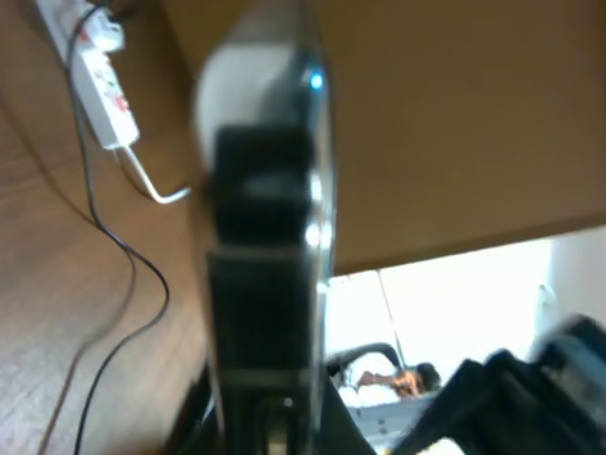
Prompt: How much is the distance from the spot at pixel (381, 373) to the spot at pixel (381, 249), in m?
Response: 1.968 m

Prompt: For this image, is the spot at pixel (551, 409) less than 0.47 m away from the camera?
Response: yes

Prompt: Find the depth of the spot at pixel (443, 32). Give it in m.
Response: 0.723 m

Prompt: Tell me which of the spot at pixel (381, 373) and the spot at pixel (346, 103) sits nearer to the lens.
Response: the spot at pixel (346, 103)

Prompt: dist the spot at pixel (346, 103) to the spot at pixel (167, 233), in m?
Response: 0.413 m

Prompt: Give the 3D distance separating the spot at pixel (551, 409) and the spot at pixel (443, 32). Give it in m.
Response: 0.679 m

Prompt: Tell me the distance from the viewpoint to the spot at pixel (381, 249). Give it in m.
Response: 0.861 m

